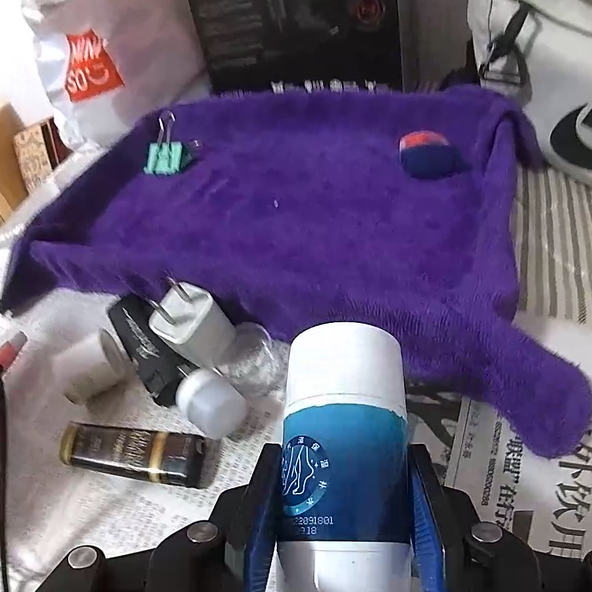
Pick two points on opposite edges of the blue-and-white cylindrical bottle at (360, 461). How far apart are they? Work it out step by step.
Actual size ≈ 3.2 cm
Endpoints: (281, 461), (407, 461)
Size in the image = 407 − 281 = 126 px
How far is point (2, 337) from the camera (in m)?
0.23
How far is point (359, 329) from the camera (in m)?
0.12
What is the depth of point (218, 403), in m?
0.15
